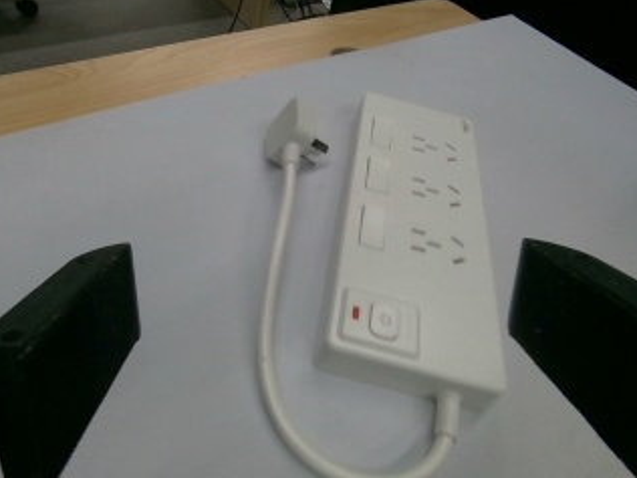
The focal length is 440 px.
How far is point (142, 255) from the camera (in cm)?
23.6
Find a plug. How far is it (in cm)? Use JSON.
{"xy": [295, 126], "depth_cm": 27.2}
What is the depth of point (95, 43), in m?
1.45
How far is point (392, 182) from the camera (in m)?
0.27
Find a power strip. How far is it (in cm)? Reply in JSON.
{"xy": [410, 341], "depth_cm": 20.3}
